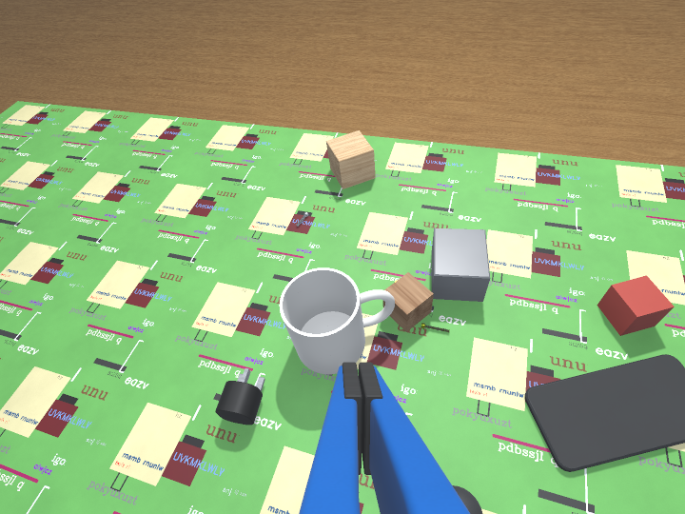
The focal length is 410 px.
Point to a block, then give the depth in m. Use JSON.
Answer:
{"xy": [409, 301], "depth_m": 0.446}

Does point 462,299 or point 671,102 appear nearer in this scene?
point 462,299

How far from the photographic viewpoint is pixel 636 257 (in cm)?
49.6

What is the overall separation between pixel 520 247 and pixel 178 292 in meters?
0.441

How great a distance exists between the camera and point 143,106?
7.875 ft

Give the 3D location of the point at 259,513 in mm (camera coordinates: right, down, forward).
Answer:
(-75, 230, 371)

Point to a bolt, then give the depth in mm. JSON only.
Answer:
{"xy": [433, 327], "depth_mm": 462}

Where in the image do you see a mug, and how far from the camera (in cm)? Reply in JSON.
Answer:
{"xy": [326, 311], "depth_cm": 48.9}

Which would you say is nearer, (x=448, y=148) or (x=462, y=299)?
(x=462, y=299)

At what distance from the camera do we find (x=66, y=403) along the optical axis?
0.456 m

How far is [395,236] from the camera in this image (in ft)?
1.821

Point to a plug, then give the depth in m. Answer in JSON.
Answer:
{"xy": [241, 400], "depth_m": 0.399}

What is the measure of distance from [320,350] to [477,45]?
256.6 centimetres

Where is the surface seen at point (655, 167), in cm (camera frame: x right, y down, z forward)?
(44.2, -12.7, 58.4)

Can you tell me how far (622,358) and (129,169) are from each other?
753 millimetres

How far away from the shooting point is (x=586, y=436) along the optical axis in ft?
1.230

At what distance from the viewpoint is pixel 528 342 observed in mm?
444

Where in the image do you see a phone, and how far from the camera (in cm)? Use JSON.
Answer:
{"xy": [612, 412], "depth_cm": 38.5}

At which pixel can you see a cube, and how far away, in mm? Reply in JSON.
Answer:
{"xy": [635, 305], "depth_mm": 415}

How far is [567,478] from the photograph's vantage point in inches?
14.31

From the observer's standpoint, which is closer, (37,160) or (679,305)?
(679,305)

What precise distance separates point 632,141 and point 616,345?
5.791ft

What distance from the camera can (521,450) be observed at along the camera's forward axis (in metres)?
0.381
